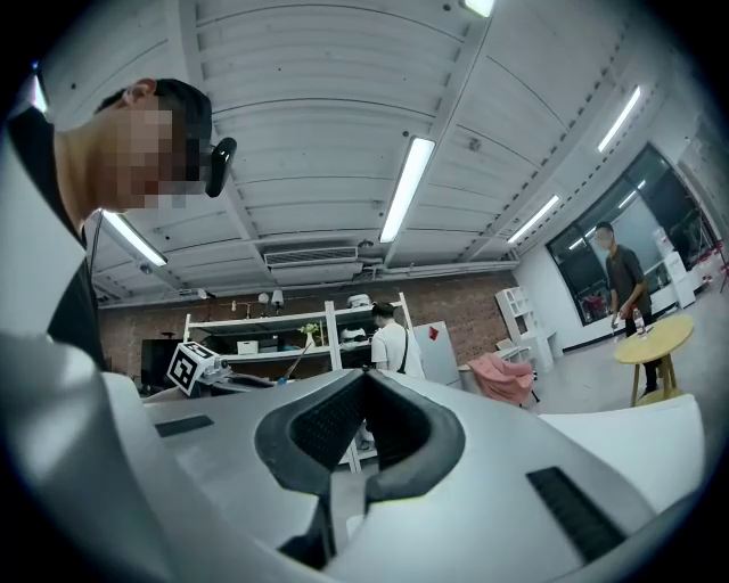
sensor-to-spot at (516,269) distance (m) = 3.89
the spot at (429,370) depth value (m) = 2.03
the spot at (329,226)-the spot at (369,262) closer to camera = spot at (329,226)
